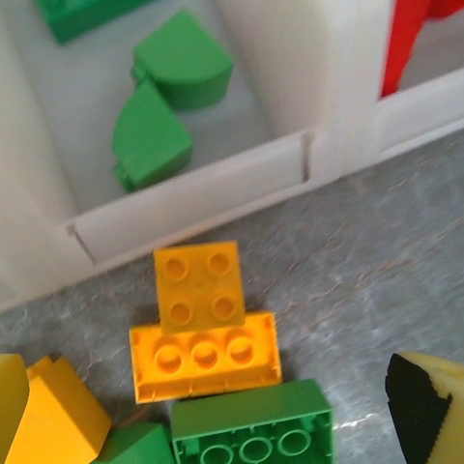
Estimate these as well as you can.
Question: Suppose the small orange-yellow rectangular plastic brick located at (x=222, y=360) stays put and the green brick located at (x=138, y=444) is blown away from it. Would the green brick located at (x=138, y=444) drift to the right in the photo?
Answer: no

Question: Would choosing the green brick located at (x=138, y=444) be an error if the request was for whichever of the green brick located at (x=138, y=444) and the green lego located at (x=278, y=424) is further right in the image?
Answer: yes

